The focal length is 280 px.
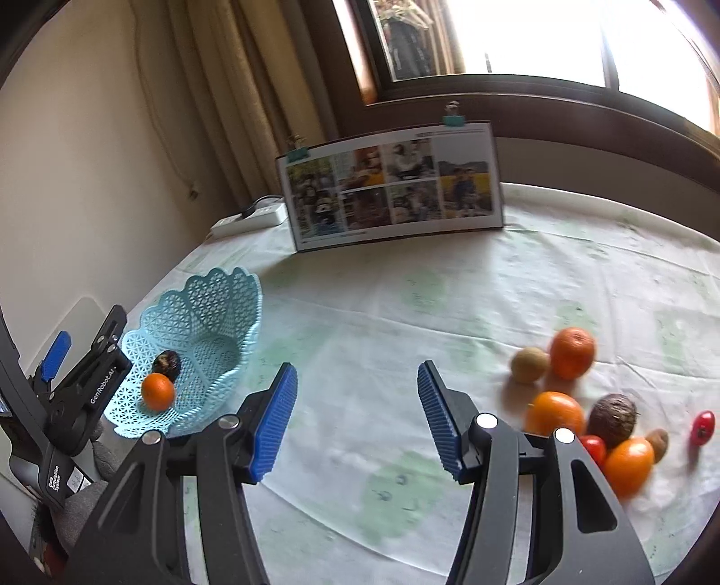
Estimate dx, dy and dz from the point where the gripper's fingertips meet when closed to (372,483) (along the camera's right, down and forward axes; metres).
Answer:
(0.008, 0.080, 0.015)

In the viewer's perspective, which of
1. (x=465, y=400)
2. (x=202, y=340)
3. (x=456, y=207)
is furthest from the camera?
(x=456, y=207)

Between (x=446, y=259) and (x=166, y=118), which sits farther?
(x=166, y=118)

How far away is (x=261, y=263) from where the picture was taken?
15.61 inches

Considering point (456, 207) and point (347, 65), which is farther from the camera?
point (347, 65)

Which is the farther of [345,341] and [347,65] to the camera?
[347,65]

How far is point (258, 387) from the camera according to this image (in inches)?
8.82

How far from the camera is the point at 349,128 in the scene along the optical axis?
0.716m

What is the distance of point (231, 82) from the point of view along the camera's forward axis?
0.553 meters

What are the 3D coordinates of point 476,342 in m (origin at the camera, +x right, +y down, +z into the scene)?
(0.095, 0.037, 0.206)

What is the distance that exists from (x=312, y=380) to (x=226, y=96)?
852mm

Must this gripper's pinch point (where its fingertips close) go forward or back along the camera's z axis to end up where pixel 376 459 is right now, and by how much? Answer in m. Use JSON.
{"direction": "forward", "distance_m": 0.027}

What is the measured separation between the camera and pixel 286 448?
6.86 inches

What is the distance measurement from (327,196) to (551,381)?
0.327 m

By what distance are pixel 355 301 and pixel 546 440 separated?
0.229 meters

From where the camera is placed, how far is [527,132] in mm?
485

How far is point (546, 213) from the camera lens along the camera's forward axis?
1.039 feet

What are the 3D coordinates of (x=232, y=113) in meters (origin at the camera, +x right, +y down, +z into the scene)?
(-0.380, -0.556, 0.642)

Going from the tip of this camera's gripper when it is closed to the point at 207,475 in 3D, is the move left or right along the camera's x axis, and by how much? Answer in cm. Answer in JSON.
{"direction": "left", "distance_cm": 3.8}

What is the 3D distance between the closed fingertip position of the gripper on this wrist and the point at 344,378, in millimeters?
88

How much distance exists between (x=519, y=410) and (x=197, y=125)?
41.17 inches

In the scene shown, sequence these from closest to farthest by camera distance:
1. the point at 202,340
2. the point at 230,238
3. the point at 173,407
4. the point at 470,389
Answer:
1. the point at 470,389
2. the point at 173,407
3. the point at 202,340
4. the point at 230,238

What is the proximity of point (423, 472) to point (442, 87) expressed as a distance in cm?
85.8

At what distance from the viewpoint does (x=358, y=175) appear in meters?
0.330

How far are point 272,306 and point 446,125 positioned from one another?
1.001 ft

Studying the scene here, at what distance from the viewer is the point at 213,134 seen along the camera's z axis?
68.7 cm

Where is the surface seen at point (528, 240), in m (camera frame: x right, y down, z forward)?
(0.208, -0.068, 0.285)
